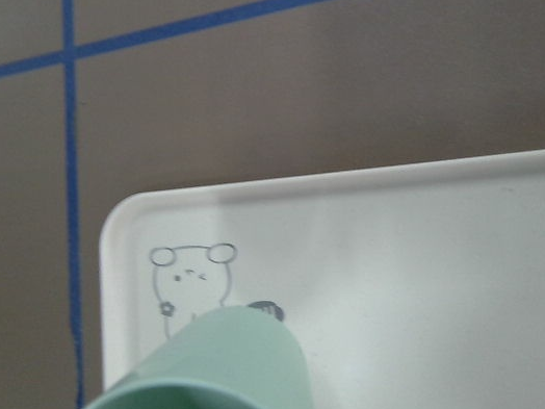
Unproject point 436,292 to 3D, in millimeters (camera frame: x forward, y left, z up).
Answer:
(258, -87, -47)

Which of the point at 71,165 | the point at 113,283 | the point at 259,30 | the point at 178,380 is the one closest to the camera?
the point at 178,380

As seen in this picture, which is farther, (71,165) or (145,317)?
(71,165)

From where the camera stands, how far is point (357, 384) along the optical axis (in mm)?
271

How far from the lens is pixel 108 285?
12.49 inches

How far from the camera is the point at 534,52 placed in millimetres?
246

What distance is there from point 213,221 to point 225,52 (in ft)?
0.35

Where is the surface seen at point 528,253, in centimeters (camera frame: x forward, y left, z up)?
(24.3, -13.0, -2.5)

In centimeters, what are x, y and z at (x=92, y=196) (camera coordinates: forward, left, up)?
(33.4, 12.5, 0.6)

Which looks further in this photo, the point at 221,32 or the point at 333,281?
the point at 221,32

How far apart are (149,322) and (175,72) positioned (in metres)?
0.16

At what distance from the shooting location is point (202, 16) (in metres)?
0.31

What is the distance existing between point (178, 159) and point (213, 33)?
84mm

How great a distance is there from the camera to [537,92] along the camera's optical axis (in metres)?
0.25

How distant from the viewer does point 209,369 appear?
13.6 centimetres

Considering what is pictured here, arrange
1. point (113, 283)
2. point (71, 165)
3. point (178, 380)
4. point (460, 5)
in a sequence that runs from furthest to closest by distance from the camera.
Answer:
point (71, 165), point (113, 283), point (460, 5), point (178, 380)

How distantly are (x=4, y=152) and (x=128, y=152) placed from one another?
0.11 meters

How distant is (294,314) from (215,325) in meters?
0.08

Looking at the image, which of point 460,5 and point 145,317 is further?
point 145,317

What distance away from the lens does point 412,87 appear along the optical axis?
0.27 m

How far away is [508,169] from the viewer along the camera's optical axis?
0.24m

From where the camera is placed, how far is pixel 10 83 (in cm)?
35.9

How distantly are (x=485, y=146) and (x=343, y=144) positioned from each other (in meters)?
0.08
